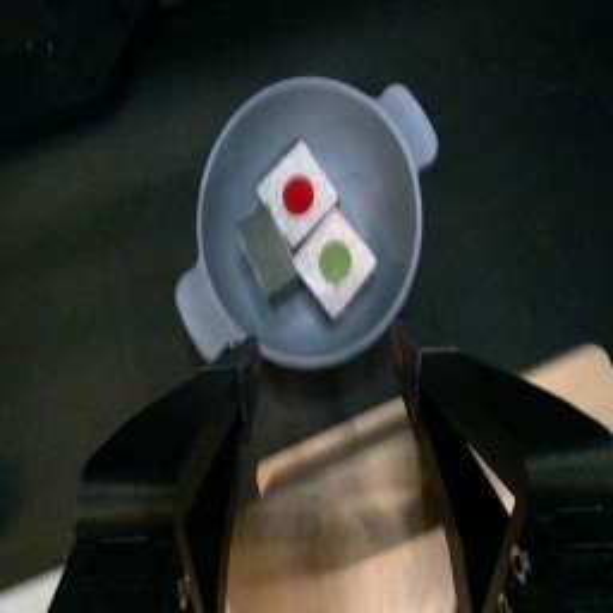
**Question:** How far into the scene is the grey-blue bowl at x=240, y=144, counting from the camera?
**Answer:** Roughly 0.219 m.

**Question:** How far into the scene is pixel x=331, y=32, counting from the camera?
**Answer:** Roughly 0.281 m.

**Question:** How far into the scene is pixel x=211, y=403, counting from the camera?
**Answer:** Roughly 0.095 m.

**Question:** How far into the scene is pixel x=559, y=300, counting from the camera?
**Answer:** Roughly 0.251 m.

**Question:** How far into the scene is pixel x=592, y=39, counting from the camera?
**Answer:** Roughly 0.284 m.

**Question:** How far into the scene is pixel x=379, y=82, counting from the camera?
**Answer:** Roughly 0.275 m.

